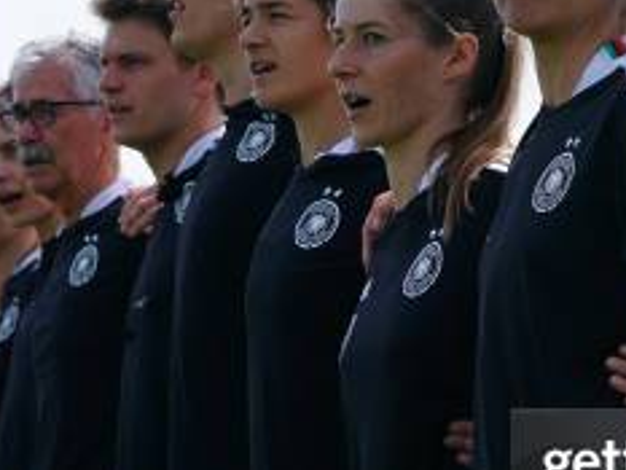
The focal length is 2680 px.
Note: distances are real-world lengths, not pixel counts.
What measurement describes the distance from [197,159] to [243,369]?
0.73 metres

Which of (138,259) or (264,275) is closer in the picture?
(264,275)

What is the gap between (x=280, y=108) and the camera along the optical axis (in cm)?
486

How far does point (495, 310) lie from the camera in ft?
11.7

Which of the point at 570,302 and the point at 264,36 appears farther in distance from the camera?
the point at 264,36

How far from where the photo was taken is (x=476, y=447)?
3632mm

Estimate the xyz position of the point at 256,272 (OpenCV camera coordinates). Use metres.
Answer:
(-0.10, 0.06, 4.61)

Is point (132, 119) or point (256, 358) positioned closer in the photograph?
point (256, 358)

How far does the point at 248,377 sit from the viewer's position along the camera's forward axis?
4661mm

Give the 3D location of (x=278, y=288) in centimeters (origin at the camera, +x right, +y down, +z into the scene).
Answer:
(-6, 9, 454)

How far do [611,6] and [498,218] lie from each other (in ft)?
1.11

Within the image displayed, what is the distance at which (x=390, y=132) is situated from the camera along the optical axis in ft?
14.2

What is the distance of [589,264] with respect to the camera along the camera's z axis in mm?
3467

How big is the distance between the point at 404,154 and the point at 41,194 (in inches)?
81.3

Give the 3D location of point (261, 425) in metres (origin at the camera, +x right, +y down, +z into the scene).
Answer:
(-0.09, 0.32, 4.50)

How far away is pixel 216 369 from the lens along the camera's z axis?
16.2 ft

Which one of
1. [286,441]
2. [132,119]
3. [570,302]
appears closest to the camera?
[570,302]

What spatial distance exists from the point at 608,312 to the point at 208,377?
159 cm

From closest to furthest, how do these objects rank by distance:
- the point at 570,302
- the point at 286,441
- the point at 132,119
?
the point at 570,302 < the point at 286,441 < the point at 132,119

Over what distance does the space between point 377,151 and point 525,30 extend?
97cm

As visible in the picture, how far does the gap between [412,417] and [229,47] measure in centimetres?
159

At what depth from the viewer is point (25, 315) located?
20.4 ft

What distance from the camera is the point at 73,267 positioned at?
5.87 meters
